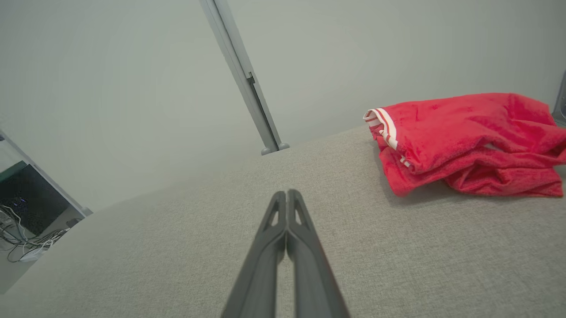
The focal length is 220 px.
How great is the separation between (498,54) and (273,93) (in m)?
0.686

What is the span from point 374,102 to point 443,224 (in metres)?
0.593

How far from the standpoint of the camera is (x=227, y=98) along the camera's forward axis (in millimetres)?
743

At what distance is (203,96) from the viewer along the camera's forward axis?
744 millimetres

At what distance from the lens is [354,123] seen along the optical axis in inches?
29.71

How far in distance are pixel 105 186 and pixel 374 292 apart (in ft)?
3.914

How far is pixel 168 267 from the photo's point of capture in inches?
11.64

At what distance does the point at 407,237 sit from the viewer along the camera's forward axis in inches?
8.48

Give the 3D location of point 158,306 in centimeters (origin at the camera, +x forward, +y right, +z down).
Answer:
(25.3, -14.4, 15.6)

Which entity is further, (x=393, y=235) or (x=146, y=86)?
(x=146, y=86)

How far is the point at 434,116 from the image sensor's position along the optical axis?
273 mm

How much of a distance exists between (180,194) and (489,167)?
504 mm

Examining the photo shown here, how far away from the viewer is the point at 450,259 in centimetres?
18.7

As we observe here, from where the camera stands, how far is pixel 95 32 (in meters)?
0.652

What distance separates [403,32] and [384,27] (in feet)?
0.182

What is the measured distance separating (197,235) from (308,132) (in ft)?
1.873

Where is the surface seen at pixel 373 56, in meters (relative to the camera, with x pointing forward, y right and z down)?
(0.640, 0.279, -0.353)

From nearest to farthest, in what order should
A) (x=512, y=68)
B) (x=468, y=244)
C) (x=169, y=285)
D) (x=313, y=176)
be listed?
(x=468, y=244), (x=169, y=285), (x=313, y=176), (x=512, y=68)

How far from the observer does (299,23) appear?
610 mm

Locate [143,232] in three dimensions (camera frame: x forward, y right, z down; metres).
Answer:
(0.393, -0.250, 0.104)

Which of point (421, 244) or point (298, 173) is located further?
point (298, 173)

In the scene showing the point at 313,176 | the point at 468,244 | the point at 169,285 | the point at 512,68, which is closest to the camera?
the point at 468,244
